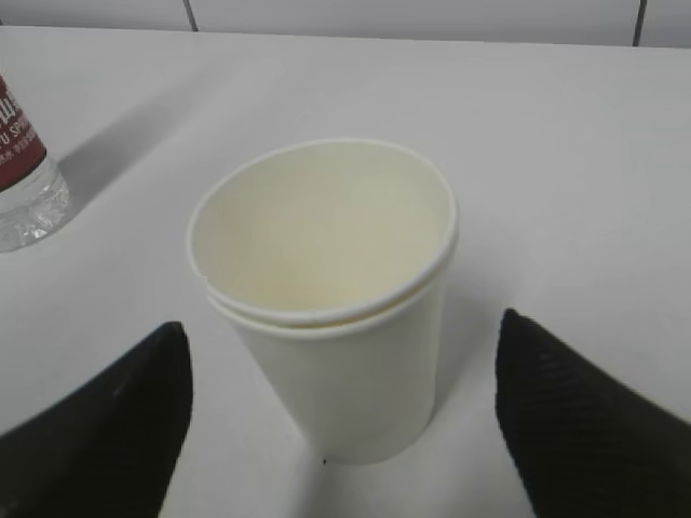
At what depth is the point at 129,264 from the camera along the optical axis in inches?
11.08

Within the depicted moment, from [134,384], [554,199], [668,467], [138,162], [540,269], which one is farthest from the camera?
[138,162]

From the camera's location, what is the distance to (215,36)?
530mm

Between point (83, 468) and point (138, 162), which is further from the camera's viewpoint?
point (138, 162)

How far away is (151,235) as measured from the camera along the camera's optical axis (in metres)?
0.30

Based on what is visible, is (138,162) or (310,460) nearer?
(310,460)

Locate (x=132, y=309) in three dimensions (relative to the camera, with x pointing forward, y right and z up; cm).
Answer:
(25.5, -10.3, -3.3)

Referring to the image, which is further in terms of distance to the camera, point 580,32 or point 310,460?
point 580,32

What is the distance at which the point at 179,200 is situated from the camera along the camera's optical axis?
0.32m

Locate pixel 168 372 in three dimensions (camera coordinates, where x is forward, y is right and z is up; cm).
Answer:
(10.1, -3.4, -2.5)

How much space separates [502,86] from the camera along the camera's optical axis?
35.6 cm

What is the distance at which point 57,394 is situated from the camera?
0.733ft

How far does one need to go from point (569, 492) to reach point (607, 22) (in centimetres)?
38.4

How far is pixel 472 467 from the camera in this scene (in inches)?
6.78

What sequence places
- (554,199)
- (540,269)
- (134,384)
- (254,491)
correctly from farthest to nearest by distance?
(554,199) → (540,269) → (254,491) → (134,384)

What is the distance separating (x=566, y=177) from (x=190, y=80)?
1.061 feet

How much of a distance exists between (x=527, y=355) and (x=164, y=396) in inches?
2.65

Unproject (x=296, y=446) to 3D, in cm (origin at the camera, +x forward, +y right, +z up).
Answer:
(18.8, -1.8, -7.3)

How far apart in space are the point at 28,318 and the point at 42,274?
3.3 cm

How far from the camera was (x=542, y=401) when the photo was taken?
9.2 cm

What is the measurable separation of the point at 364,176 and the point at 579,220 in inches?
5.32

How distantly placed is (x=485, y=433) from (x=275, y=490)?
0.07 m

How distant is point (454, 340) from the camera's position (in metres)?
0.21
